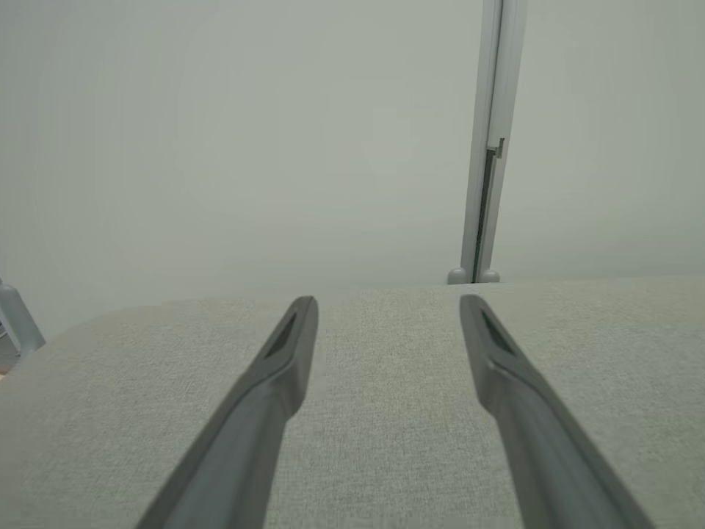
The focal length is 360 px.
Question: Let me know the depth of pixel (217, 428). [mm] No need to be exact.
Answer: about 66 millimeters

Question: Would pixel (9, 504) be farther from the viewpoint than pixel (194, 219)?
Answer: no

Question: So how far away from us is pixel (512, 355) in this picture? [mm] No need to be exact.
Answer: about 77 millimeters

Question: Pixel (57, 344) is how far from the camera? [mm] No need to be exact.
Answer: about 417 millimeters

